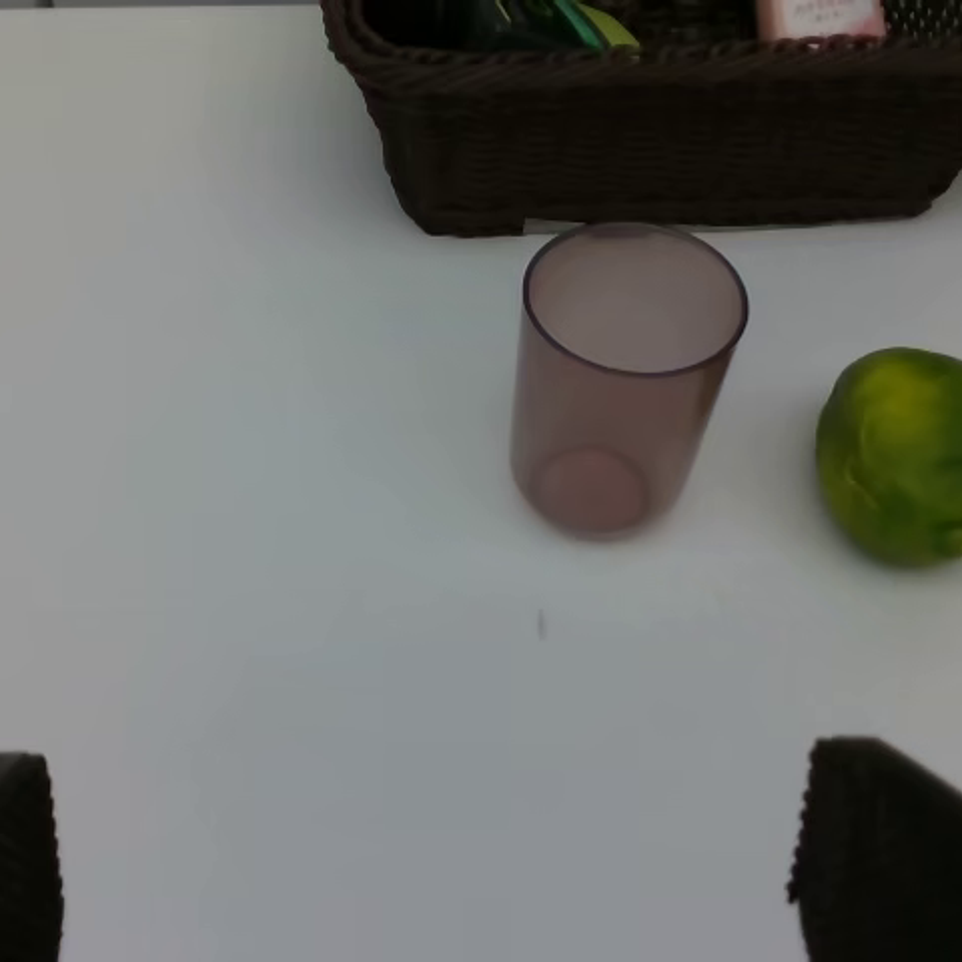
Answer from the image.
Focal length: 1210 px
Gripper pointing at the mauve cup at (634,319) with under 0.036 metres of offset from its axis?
No
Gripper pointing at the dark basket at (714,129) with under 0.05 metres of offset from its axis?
No
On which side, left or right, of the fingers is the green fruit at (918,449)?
Right
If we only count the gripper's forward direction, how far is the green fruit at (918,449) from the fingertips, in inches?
Approx. 10.6 inches
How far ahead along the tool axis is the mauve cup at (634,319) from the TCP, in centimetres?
Approx. 28.2 centimetres
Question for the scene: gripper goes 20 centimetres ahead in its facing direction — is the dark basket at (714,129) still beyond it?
Yes
